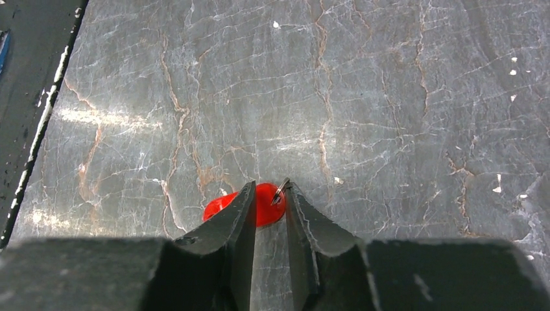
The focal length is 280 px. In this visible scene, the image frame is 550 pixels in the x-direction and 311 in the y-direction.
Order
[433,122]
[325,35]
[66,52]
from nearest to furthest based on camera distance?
1. [433,122]
2. [325,35]
3. [66,52]

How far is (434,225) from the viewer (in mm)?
135

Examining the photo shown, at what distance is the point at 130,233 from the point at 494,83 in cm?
22.0

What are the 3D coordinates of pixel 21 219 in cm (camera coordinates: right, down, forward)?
(-17.5, 4.4, 19.2)

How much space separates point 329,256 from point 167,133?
161 mm

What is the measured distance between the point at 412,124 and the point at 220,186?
0.363 feet

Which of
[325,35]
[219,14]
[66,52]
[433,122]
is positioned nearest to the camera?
[433,122]

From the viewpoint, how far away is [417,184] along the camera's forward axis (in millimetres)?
140

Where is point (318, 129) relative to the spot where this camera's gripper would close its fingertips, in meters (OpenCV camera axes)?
(0.027, -0.032, 0.008)

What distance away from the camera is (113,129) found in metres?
0.190

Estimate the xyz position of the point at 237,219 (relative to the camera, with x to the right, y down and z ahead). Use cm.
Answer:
(-1.2, 2.1, 9.4)

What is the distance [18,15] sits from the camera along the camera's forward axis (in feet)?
0.758

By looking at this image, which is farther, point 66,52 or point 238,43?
point 66,52

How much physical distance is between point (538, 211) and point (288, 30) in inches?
6.29

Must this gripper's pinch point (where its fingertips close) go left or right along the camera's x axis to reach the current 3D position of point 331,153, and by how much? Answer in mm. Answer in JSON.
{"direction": "right", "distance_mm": 33}

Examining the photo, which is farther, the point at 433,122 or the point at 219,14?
the point at 219,14

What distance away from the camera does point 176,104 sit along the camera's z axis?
18.2 cm

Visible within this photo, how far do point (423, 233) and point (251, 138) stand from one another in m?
0.103

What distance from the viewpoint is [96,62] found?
0.206 metres

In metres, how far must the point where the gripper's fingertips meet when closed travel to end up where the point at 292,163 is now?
0.019

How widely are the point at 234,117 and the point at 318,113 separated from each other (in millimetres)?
51

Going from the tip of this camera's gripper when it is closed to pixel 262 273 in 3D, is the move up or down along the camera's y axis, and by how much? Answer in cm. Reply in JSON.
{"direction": "down", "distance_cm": 4.6}

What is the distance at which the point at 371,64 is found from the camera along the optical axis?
15.8 centimetres

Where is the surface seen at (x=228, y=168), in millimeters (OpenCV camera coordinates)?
(-26, 7, 165)

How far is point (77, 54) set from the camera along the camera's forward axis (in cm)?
21.2

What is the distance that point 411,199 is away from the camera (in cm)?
13.9
